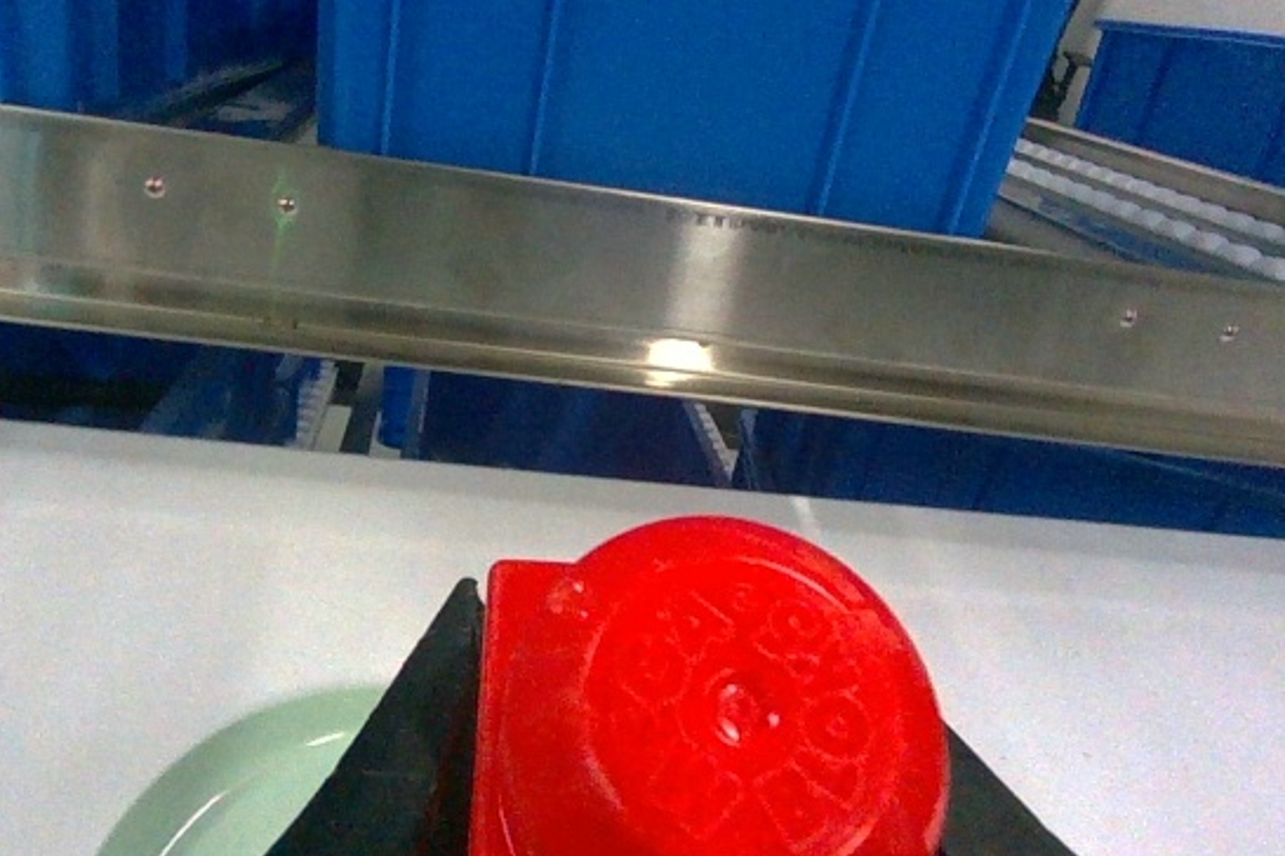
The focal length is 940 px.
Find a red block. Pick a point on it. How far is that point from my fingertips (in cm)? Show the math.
Where the fingertips would meet: at (631, 609), depth ≈ 10.1 cm
Red block: at (707, 763), depth ≈ 6.2 cm
Ahead = object depth - fingertip depth = 6.2 - 10.1 = -3.9 cm
Right of the fingertips ≈ 0.2 cm
Down from the fingertips ≈ 0.2 cm
Distance = sqrt(ahead^2 + right^2 + down^2) = sqrt((-3.9)^2 + 0.2^2 + 0.2^2) = 3.9 cm
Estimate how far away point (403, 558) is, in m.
0.459
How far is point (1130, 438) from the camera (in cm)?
50.5
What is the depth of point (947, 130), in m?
0.429
